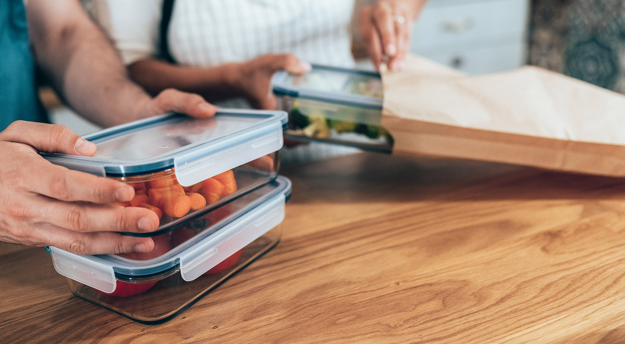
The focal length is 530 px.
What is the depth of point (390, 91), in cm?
59.7
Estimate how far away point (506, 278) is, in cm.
46.5
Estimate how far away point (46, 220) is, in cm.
39.2
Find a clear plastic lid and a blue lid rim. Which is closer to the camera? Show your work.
Clear plastic lid: pixel (182, 145), depth ≈ 42.7 cm
Blue lid rim: pixel (168, 159), depth ≈ 37.9 cm
Compare the depths: 37.9 < 42.7
Answer: blue lid rim
